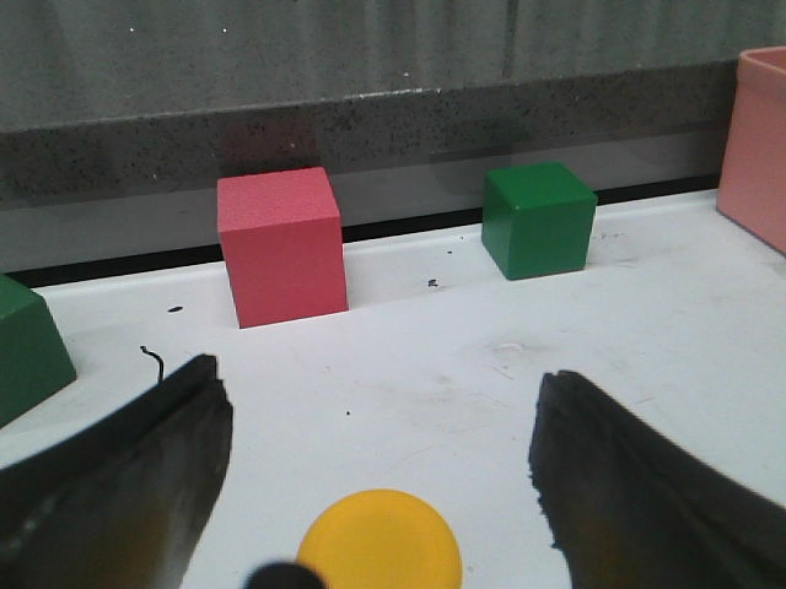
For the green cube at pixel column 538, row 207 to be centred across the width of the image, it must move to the left.
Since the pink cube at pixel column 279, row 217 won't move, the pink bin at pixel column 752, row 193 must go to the left in the image to meet it.
